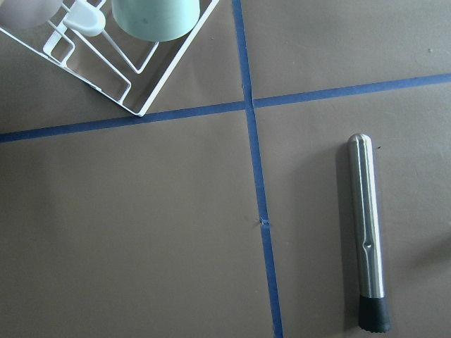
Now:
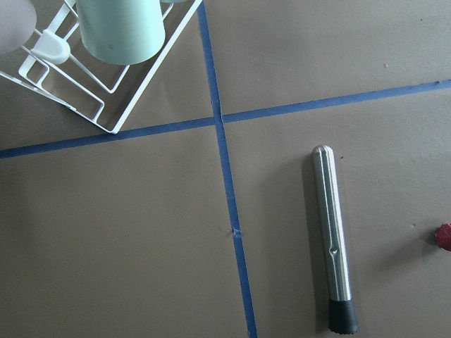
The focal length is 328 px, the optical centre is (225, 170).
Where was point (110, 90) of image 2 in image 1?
[138, 70]
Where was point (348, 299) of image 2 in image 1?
[381, 296]
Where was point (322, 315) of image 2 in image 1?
[351, 311]
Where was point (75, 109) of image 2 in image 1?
[100, 89]
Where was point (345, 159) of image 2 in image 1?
[383, 149]
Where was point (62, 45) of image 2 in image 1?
[97, 15]
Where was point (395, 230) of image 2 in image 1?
[433, 226]
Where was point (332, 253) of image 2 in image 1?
[365, 247]
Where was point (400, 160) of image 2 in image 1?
[441, 152]
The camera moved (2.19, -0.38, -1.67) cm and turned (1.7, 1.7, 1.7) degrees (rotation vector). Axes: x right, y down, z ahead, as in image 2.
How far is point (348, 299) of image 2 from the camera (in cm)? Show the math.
In image 1: (381, 296)
Lens distortion: small
Corrected for the turn = (381, 296) rotated by (-1.7, -1.7, -1.7) degrees = (375, 301)
Shift in x = 375 - 348 = 27 px
Pixels from centre = 375 - 225 = 150 px
Depth = (focal length · move right - pixels from centre · move ahead) / shift = (328 · 2.19 - 150 · (-1.67)) / 27 = (718.32 - (-250.5)) / 27 = 968.82 / 27 = 35.9 cm
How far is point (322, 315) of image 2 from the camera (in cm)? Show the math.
In image 1: (351, 311)
Lens distortion: small
Corrected for the turn = (351, 311) rotated by (-1.7, -1.7, -1.7) degrees = (346, 317)
Shift in x = 346 - 322 = 24 px
Pixels from centre = 346 - 225 = 121 px
Depth = (focal length · move right - pixels from centre · move ahead) / shift = (328 · 2.19 - 121 · (-1.67)) / 24 = (718.32 - (-202.07)) / 24 = 920.39 / 24 = 38.3 cm
